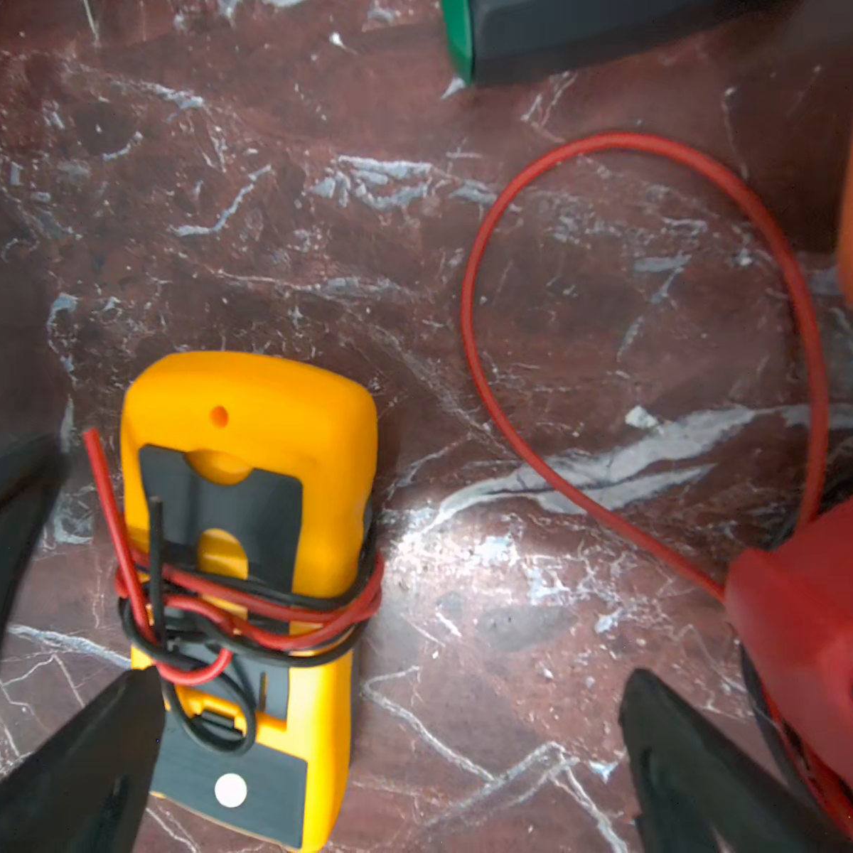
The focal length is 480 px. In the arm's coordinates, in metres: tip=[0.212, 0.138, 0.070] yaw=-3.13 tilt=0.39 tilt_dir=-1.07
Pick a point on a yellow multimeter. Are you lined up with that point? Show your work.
Yellow multimeter: at (246, 433)
Where the gripper would land: (423, 562)
Error right in the image: about -0.037 m
Error up in the image: about 0.044 m
Image right, in the arm's axes = (cos(yaw), sin(yaw)) = (cos(-3.13), sin(-3.13)) = (-1.000, -0.012)
Image up, in the arm's axes = (-sin(yaw), cos(yaw)) = (0.012, -1.000)
Move = error right * image right + error up * image up = -0.037 * (-1.000, -0.012) + 0.044 * (0.012, -1.000) = (0.038, -0.044) m
Goal = tip + move = (0.212, 0.138) + (0.038, -0.044) = (0.250, 0.094) m
Distance to move = sqrt(0.038^2 + (-0.044)^2) = 0.058 m
Lined up (within 0.02 m)? 0.058 >= 0.02, so no
